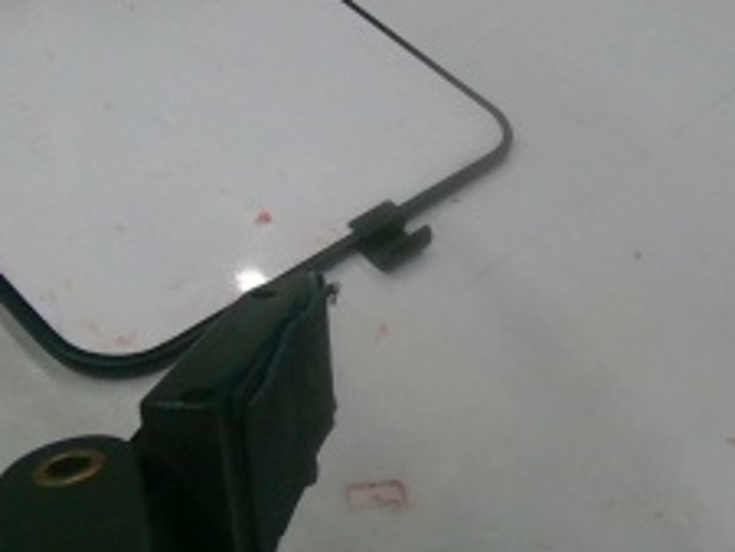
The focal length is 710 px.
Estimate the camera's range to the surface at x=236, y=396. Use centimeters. 7.2 cm
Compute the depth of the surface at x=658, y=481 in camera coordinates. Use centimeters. 17.1 cm
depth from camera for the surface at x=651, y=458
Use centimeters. 17.5 cm
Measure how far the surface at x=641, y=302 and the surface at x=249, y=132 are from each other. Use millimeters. 132 mm
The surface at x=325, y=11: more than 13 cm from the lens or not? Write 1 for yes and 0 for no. 1
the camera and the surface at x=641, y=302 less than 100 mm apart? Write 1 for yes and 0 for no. 0
